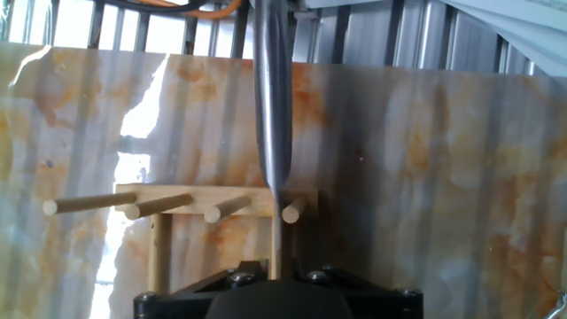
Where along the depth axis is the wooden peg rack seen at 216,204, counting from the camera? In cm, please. ~29.9 cm
